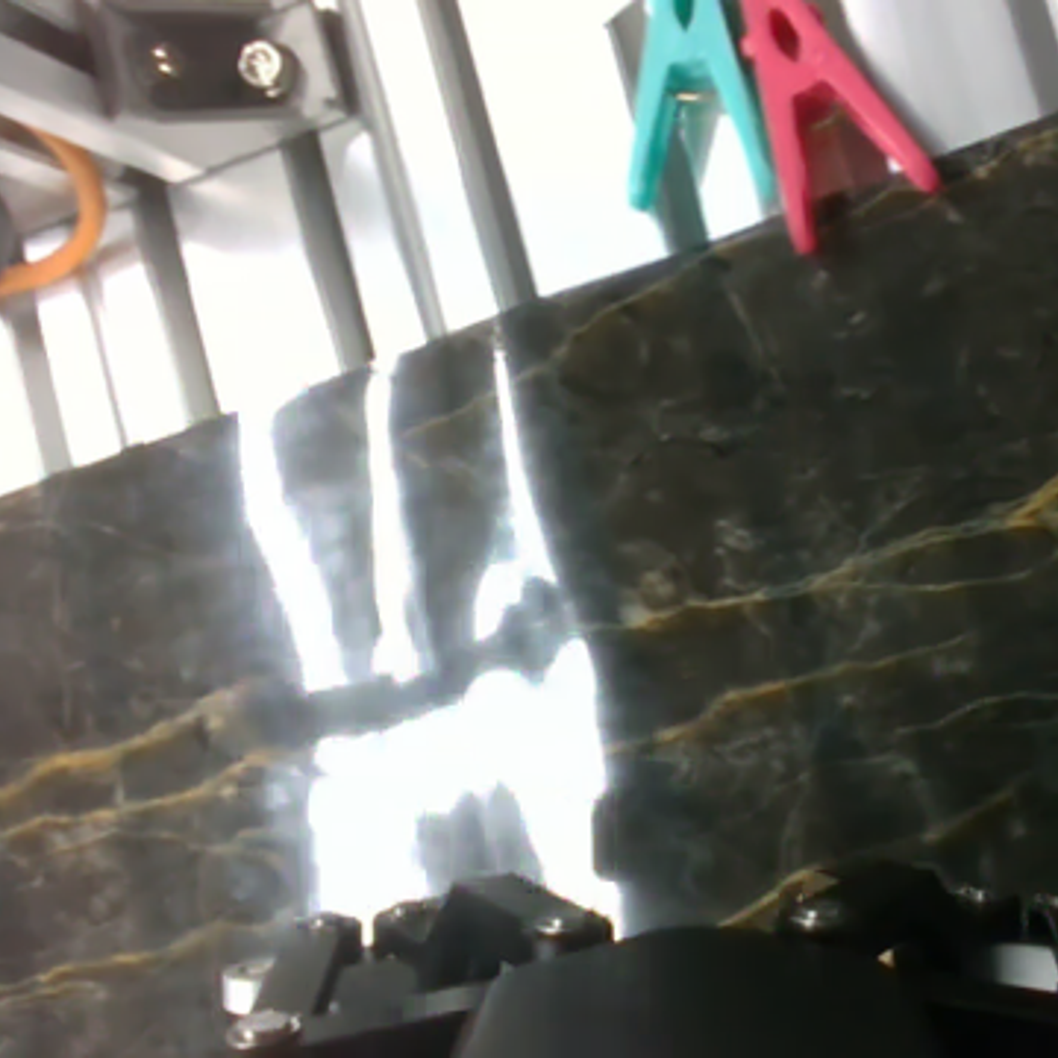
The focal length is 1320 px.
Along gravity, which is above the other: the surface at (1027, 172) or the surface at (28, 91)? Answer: the surface at (28, 91)
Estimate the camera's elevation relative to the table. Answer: 26.8 centimeters
